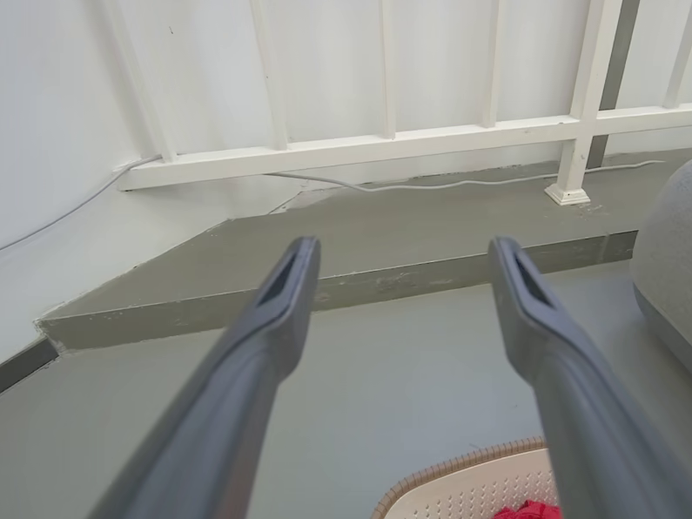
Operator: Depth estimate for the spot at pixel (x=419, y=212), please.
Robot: approximately 90.0 cm
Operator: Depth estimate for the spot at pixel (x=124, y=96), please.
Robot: approximately 69.1 cm
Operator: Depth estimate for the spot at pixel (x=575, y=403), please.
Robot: approximately 6.7 cm
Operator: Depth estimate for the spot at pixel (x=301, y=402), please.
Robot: approximately 65.3 cm
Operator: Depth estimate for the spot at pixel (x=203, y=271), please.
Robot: approximately 80.6 cm
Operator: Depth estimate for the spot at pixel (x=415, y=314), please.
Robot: approximately 76.4 cm
